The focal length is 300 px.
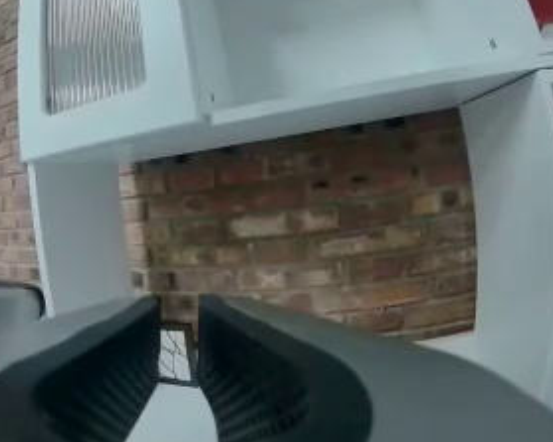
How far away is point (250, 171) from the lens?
0.631 metres

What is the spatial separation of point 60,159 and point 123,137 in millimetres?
155

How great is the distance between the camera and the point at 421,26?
49.9cm

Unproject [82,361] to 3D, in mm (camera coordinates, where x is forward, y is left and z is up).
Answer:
(59, 42, -35)

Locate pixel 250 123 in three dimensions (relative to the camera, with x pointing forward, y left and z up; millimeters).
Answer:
(357, 28, 118)

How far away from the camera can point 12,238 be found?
0.721 meters

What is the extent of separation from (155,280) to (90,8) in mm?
602

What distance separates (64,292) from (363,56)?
0.675m

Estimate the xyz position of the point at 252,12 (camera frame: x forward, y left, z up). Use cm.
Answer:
(51.4, 2.6, 41.1)

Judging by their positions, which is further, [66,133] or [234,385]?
[66,133]

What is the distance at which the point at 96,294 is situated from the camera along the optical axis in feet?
1.630

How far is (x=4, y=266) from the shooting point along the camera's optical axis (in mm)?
740

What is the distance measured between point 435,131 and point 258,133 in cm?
37.2

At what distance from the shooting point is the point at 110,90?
315 mm

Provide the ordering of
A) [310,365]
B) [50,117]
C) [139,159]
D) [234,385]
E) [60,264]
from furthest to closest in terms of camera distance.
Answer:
[139,159] → [60,264] → [50,117] → [234,385] → [310,365]

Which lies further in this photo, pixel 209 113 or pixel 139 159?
pixel 139 159

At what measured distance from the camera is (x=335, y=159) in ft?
2.017

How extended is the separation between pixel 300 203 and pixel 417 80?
366 mm

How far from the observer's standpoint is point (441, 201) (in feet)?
2.015

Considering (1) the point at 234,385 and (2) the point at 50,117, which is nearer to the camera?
(1) the point at 234,385

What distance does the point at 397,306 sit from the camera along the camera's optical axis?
25.83 inches

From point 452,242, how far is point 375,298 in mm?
192

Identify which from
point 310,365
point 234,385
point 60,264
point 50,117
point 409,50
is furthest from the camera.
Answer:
point 409,50
